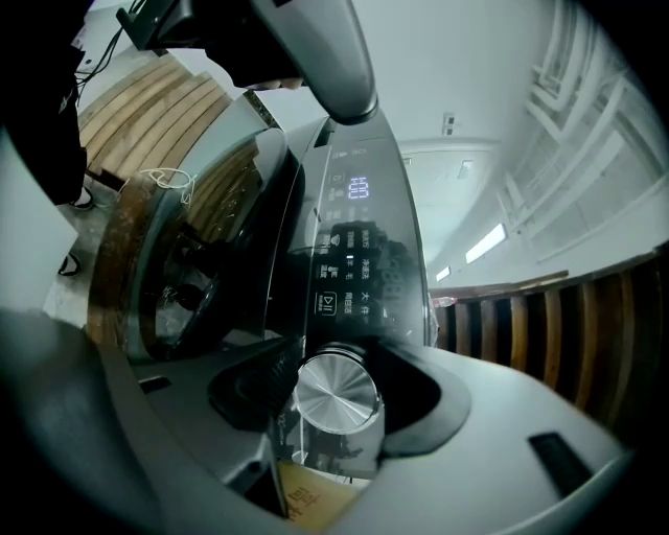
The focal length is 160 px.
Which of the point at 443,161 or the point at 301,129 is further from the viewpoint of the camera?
the point at 443,161

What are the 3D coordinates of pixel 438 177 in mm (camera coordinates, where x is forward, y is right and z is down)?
(1456, 1152, -971)

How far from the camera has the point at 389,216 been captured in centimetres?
13.2

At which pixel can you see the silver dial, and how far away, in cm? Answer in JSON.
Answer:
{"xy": [338, 393], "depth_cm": 8.5}

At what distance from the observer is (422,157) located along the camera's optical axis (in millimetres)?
1262

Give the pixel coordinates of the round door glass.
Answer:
(188, 281)

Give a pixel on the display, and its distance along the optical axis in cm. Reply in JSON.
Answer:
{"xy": [358, 188], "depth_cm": 15.3}

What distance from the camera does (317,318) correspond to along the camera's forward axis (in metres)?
0.119

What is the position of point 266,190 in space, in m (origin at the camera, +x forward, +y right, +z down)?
(0.146, -0.071, -0.075)

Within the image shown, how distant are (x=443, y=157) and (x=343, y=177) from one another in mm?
1762

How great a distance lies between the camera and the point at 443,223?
226.2cm

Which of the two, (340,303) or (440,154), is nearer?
(340,303)

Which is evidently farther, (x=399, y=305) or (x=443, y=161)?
(x=443, y=161)

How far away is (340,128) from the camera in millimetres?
230

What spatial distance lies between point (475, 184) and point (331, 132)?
217.3 cm

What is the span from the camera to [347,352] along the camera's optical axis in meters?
0.100

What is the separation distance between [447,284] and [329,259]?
4.597m

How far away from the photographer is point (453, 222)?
2185 mm

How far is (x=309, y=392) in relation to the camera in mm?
102

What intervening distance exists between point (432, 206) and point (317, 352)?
2.447m
